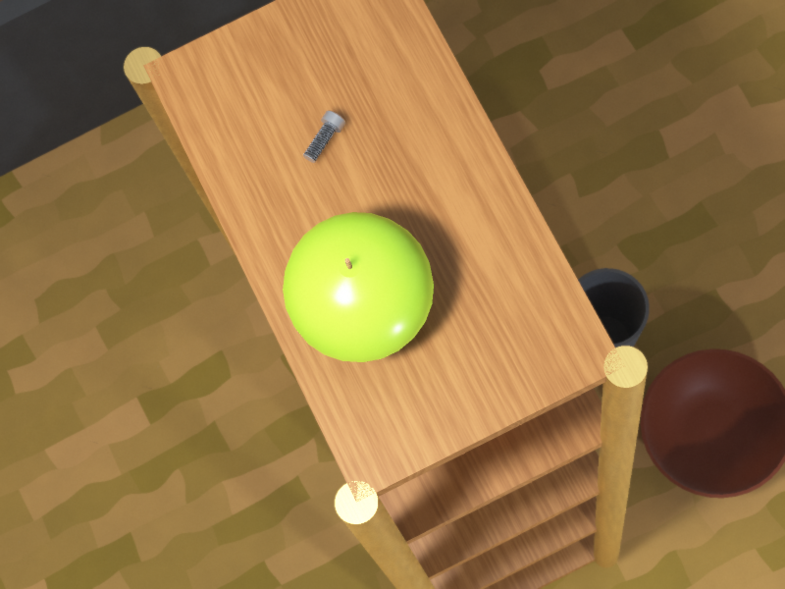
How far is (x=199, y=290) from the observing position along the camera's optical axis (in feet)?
5.384

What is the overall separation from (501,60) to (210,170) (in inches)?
30.23

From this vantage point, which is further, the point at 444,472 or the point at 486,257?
the point at 444,472

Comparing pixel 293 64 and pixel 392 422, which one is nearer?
pixel 392 422

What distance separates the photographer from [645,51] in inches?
65.50

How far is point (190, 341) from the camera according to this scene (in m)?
1.628

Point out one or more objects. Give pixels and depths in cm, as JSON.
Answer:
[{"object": "bolt", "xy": [324, 134], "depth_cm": 94.0}]

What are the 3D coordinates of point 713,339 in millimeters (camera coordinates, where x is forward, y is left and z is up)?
(1580, -285, -40)

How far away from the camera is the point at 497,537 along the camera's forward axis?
1.209 m

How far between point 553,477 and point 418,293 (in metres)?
0.386

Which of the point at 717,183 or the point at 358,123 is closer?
the point at 358,123

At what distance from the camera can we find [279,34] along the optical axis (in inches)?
38.14

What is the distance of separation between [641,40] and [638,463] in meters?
0.401

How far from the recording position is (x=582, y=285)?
1.504 meters

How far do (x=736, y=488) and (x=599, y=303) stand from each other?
198mm

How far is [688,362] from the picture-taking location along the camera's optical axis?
5.061 ft

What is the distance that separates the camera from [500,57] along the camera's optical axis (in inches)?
66.01

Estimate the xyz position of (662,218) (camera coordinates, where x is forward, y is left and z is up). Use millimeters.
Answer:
(1616, -245, 69)
